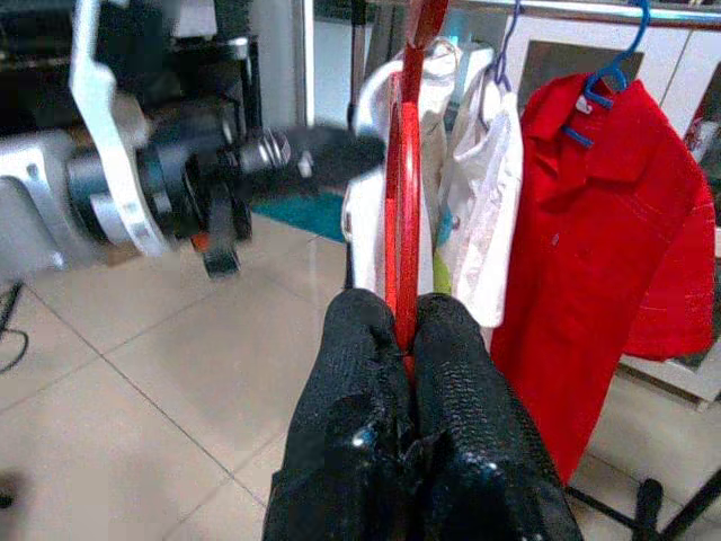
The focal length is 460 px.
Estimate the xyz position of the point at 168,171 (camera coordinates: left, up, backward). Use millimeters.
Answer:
(84, 42, -201)

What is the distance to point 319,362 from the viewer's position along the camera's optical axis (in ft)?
0.24

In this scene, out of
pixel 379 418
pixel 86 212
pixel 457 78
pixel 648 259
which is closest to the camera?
pixel 379 418

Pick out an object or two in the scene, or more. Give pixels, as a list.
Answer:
- red hanger (404, 203)

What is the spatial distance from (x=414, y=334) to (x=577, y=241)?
56.6cm

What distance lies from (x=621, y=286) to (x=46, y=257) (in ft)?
1.76

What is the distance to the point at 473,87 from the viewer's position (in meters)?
0.65

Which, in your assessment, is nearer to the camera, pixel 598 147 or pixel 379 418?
pixel 379 418

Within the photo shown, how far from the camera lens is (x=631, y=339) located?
50.2 cm

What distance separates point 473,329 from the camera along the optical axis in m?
0.08

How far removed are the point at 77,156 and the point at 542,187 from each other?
57.3cm

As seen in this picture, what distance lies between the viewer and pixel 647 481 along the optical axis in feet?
3.10

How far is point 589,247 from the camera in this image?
55.9 cm

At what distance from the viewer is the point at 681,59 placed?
0.86 meters

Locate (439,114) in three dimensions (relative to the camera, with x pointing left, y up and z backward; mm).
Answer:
(-108, 204, -606)

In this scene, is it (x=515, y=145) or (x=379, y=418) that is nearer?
(x=379, y=418)

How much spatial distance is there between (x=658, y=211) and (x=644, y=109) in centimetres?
10.9

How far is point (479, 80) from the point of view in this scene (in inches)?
25.54
